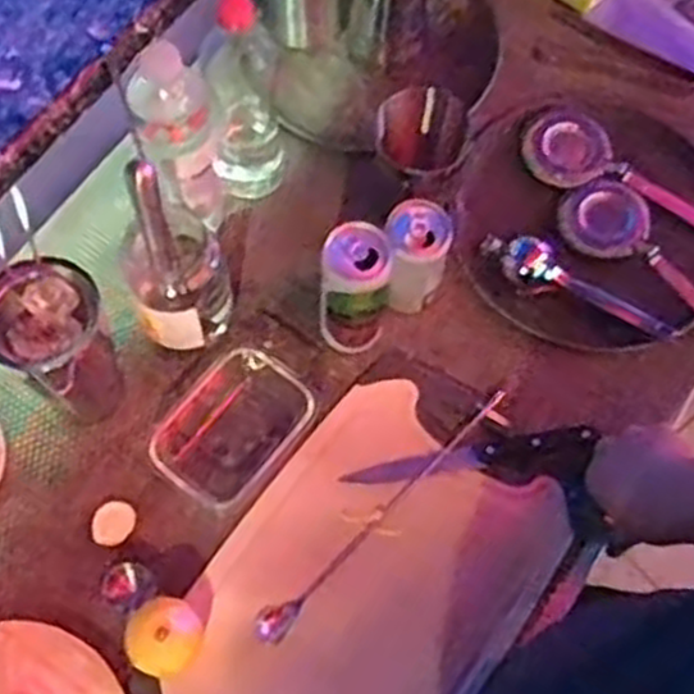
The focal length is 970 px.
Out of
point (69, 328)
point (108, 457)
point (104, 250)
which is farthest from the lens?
point (104, 250)

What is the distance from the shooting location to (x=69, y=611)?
0.812 m

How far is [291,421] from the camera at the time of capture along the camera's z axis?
2.884 ft

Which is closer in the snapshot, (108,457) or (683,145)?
(108,457)

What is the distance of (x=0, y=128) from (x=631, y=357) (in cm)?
58.1

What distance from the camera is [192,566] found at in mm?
833

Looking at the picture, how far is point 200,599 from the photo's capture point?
2.664 feet

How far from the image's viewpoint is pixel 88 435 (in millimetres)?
862

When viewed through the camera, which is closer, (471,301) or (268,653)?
(268,653)

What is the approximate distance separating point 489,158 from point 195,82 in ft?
1.026

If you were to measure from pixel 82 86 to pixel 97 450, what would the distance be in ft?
1.073

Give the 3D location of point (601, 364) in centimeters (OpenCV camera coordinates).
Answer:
(23.7, 1.6, 90.8)

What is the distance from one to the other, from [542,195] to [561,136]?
0.220ft

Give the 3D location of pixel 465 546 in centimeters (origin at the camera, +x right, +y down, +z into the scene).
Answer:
(10.3, 17.3, 84.1)

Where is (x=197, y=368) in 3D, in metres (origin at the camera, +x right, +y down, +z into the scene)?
(-0.138, 0.020, 0.899)

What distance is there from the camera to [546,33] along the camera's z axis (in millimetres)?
1059

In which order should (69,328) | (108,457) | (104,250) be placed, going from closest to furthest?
(69,328) < (108,457) < (104,250)

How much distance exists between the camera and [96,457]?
854mm

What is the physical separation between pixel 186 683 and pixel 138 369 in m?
0.277

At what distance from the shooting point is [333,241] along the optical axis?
77.8 centimetres

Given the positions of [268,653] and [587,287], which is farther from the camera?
[587,287]

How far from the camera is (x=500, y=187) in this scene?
3.168ft

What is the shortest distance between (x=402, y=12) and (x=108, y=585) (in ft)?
2.081
